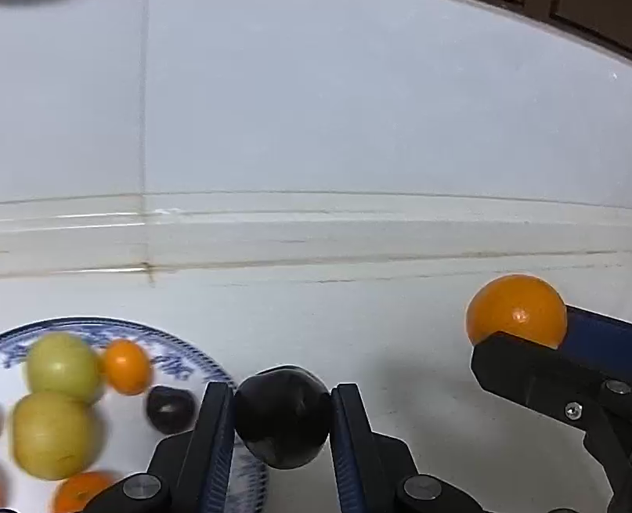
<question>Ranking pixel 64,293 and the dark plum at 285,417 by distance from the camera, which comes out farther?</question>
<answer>Pixel 64,293</answer>
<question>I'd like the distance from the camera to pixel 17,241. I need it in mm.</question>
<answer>Approximately 335 mm</answer>
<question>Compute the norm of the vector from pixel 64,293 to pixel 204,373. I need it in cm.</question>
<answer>Approximately 14.8 cm</answer>
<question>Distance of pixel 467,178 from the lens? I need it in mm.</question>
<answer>Approximately 453 mm</answer>
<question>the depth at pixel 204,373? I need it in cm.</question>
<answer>Approximately 28.9 cm</answer>
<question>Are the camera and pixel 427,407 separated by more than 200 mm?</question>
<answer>Yes</answer>
